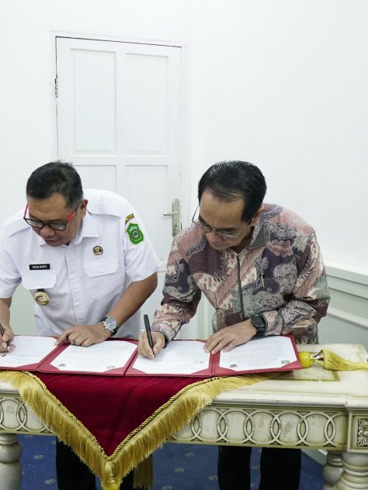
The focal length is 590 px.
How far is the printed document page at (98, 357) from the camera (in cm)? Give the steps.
Edges: (50, 363), (134, 352)
True size ≈ 25.4 cm
Size in pixels = √((134 − 50)² + (363 − 352)²) = 85 px
Distance from the camera = focal length × true size ÷ size in pixels = 590 × 25.4 ÷ 85 = 176.3 cm
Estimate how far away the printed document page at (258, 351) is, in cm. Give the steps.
Edges: (219, 359), (296, 350)
True size ≈ 22.3 cm
Size in pixels = √((296 − 219)² + (359 − 350)²) = 78 px
Distance from the camera = focal length × true size ÷ size in pixels = 590 × 22.3 ÷ 78 = 168.7 cm
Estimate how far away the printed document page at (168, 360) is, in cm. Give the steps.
Edges: (135, 358), (210, 358)
True size ≈ 21.6 cm
Size in pixels = 210 − 135 = 75 px
Distance from the camera = focal length × true size ÷ size in pixels = 590 × 21.6 ÷ 75 = 169.9 cm
